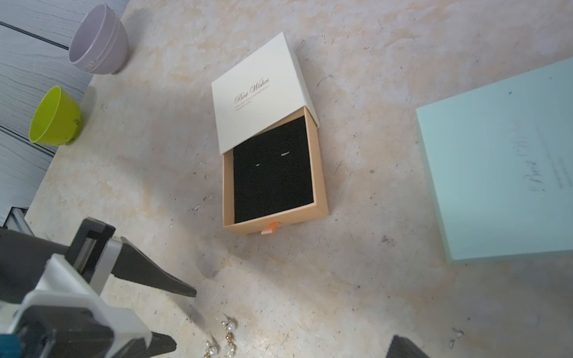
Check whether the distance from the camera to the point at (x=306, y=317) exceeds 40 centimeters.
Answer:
no
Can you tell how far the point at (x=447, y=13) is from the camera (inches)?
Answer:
About 9.0 inches from the camera.
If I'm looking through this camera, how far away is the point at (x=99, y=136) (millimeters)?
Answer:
Maybe 456 millimeters.
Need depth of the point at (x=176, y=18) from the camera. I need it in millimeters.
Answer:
That's 449 millimeters.
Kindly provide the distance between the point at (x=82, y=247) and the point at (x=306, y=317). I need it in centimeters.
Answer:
That's roughly 16.4 centimeters.
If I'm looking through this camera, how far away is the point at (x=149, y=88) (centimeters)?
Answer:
The camera is 42.2 centimeters from the point at (x=149, y=88).
